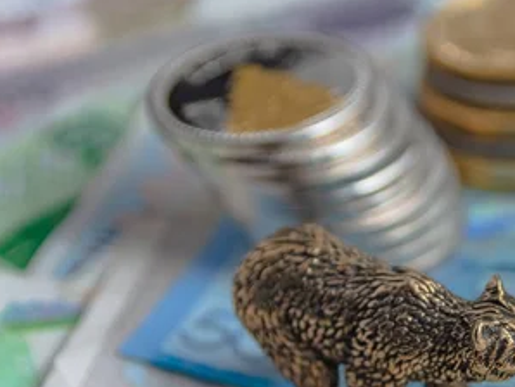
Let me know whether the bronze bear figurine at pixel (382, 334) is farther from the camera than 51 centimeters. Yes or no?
No
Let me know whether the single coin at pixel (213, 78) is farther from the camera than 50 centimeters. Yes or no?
No
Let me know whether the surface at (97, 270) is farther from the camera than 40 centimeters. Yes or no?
No
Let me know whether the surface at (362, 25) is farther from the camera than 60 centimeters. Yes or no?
No
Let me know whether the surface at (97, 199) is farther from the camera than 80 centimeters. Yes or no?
No
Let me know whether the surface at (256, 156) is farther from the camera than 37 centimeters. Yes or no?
No
